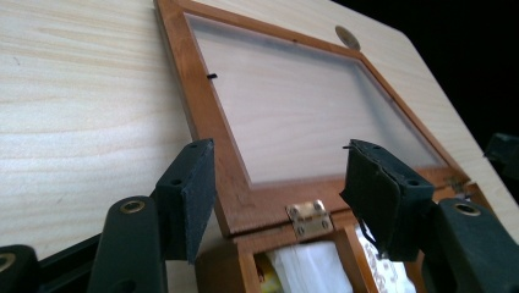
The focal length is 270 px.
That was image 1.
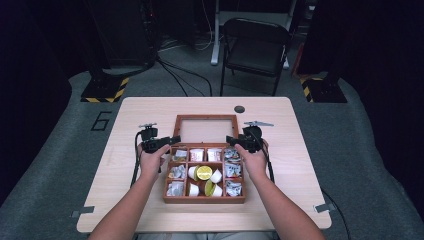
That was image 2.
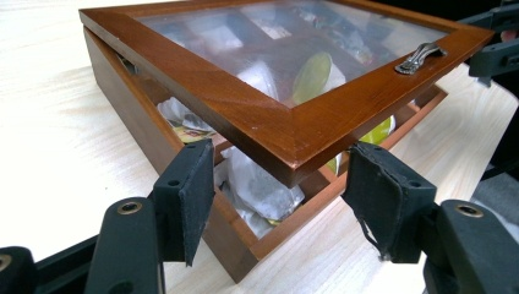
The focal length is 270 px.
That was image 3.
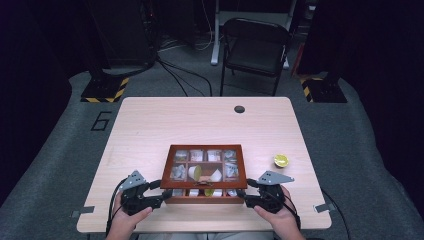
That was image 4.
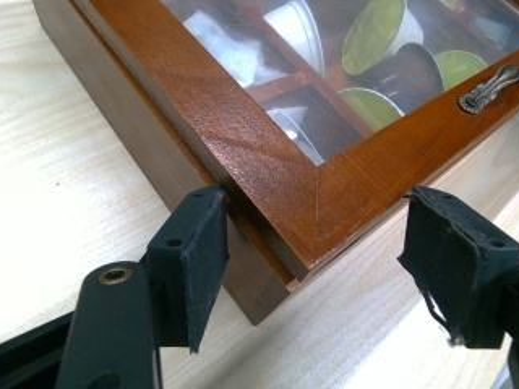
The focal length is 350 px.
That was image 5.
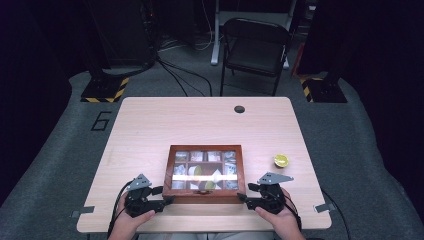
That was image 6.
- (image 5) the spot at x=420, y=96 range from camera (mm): 154
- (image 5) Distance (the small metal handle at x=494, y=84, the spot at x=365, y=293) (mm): 103
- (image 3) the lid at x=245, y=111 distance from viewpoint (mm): 94
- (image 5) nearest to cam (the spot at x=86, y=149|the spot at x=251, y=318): spot at x=251, y=318
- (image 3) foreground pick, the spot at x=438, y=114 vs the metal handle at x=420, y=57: metal handle at x=420, y=57
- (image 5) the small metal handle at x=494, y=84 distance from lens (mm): 134
